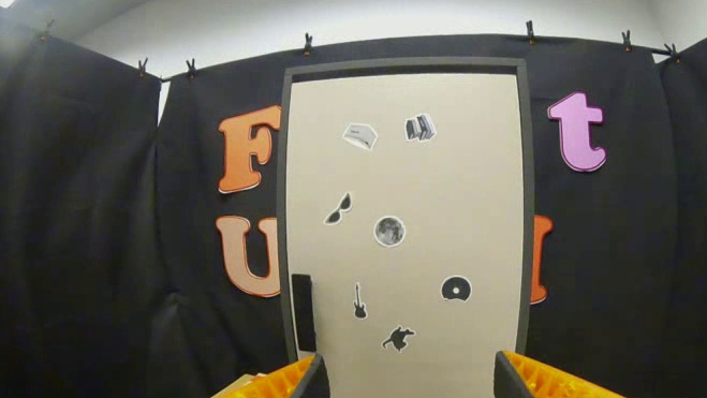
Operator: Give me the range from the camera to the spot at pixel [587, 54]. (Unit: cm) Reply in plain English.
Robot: Roughly 97.9 centimeters.
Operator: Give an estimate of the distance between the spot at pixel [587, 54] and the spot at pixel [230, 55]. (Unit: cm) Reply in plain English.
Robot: Approximately 148.0 centimeters.
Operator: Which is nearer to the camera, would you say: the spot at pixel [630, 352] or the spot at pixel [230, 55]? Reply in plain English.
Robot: The spot at pixel [630, 352], I think.
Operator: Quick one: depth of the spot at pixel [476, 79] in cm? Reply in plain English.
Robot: I'd say 43.1 centimeters.
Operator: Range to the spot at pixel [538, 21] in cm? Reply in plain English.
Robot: Depth: 110.7 centimeters.
